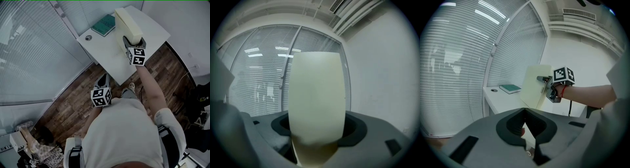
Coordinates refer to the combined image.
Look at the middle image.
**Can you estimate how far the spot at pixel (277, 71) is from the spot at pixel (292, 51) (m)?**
0.34

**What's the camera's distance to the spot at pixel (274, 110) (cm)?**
39

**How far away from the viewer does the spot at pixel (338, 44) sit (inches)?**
38

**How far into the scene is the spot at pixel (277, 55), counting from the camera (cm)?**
47

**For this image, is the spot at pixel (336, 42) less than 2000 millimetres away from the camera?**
Yes.

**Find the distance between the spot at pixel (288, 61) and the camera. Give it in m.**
0.52

